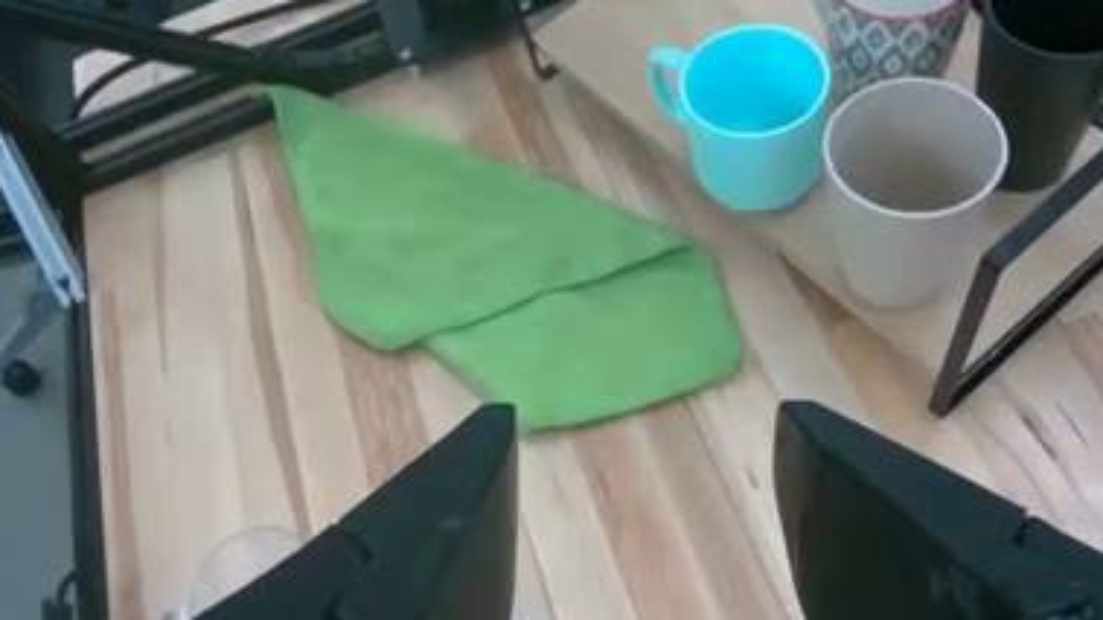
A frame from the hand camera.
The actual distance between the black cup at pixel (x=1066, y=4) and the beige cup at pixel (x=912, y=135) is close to 12 cm.
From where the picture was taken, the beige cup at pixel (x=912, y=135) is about 50 cm away.
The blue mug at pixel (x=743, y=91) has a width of 9 cm.
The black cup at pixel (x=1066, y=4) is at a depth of 51 cm.
